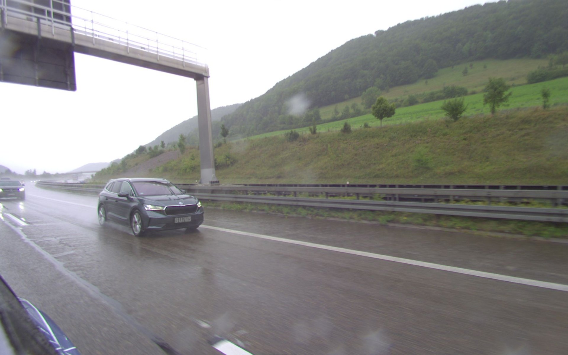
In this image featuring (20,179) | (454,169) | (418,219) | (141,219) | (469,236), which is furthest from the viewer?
(454,169)

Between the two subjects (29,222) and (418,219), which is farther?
(29,222)

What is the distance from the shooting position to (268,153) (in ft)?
192

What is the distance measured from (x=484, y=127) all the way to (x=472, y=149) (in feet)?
18.9

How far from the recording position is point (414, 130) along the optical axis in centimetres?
4029

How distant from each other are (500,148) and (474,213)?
2860cm

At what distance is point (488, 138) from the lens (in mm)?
32710

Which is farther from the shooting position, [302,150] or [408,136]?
[302,150]

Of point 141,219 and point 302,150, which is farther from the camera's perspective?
point 302,150

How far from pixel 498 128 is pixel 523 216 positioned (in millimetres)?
33112

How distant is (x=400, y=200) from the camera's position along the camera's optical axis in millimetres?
11218

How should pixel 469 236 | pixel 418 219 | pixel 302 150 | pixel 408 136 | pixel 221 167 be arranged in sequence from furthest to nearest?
pixel 221 167
pixel 302 150
pixel 408 136
pixel 418 219
pixel 469 236

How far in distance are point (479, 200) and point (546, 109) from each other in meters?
35.3

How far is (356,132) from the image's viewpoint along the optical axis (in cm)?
4995

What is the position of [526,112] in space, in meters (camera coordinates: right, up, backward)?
(29.16, 7.32, -34.85)

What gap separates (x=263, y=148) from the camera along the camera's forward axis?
206 feet

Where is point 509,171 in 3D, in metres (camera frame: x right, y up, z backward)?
(20.28, 0.42, -26.01)

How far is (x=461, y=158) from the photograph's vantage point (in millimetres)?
31039

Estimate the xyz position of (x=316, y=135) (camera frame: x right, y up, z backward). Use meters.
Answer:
(7.14, 7.68, -57.44)

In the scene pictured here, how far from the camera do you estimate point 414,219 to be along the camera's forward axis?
30.4 feet

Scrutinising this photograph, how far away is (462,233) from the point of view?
320 inches

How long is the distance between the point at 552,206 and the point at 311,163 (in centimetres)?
3847

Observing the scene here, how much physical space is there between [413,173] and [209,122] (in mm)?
23181
